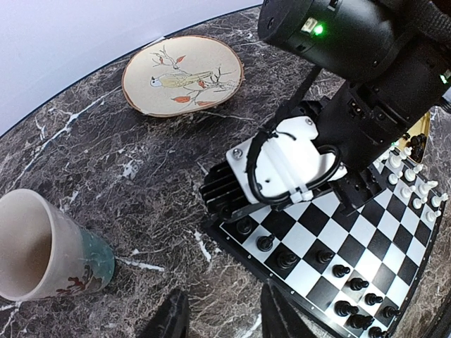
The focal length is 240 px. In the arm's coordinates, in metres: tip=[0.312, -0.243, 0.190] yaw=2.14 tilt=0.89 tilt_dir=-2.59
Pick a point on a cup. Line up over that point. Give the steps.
Cup: pixel (51, 258)
Spot straight below the gripper: (221, 290)
Offset right in the image ≈ -0.120 m
Offset up in the image ≈ 0.013 m
Image right, in the arm's axes = (cos(yaw), sin(yaw)) = (cos(2.14), sin(2.14)) = (-0.539, 0.842)
Image up, in the arm's axes = (-sin(yaw), cos(yaw)) = (-0.842, -0.539)
Move = offset right × image right + offset up × image up = -0.120 × (-0.539, 0.842) + 0.013 × (-0.842, -0.539) = (0.054, -0.108) m
Target = tip + move = (0.312, -0.243) + (0.054, -0.108) = (0.366, -0.351) m
Length of the move = √(0.054² + (-0.108)²) = 0.121 m
Lined up before the move (within 0.02 m)? 0.121 ≥ 0.02, so no
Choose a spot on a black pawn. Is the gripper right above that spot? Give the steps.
Black pawn: pixel (343, 309)
Spot straight below the gripper: (221, 290)
Offset right in the image ≈ 0.134 m
Offset up in the image ≈ -0.035 m
Image right, in the arm's axes = (cos(yaw), sin(yaw)) = (cos(2.14), sin(2.14)) = (-0.539, 0.842)
Image up, in the arm's axes = (-sin(yaw), cos(yaw)) = (-0.842, -0.539)
Move = offset right × image right + offset up × image up = 0.134 × (-0.539, 0.842) + (-0.035) × (-0.842, -0.539) = (-0.043, 0.132) m
Target = tip + move = (0.312, -0.243) + (-0.043, 0.132) = (0.269, -0.111) m
Length of the move = √((-0.043)² + 0.132²) = 0.139 m
Lined up (within 0.02 m)? 0.139 ≥ 0.02, so no
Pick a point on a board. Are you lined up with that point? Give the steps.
Board: pixel (384, 242)
Spot straight below the gripper: (221, 290)
Offset right in the image ≈ 0.210 m
Offset up in the image ≈ 0.035 m
Image right, in the arm's axes = (cos(yaw), sin(yaw)) = (cos(2.14), sin(2.14)) = (-0.539, 0.842)
Image up, in the arm's axes = (-sin(yaw), cos(yaw)) = (-0.842, -0.539)
Move = offset right × image right + offset up × image up = 0.210 × (-0.539, 0.842) + 0.035 × (-0.842, -0.539) = (-0.143, 0.158) m
Target = tip + move = (0.312, -0.243) + (-0.143, 0.158) = (0.169, -0.085) m
Length of the move = √((-0.143)² + 0.158²) = 0.213 m
Lined up (within 0.02 m)? 0.213 ≥ 0.02, so no
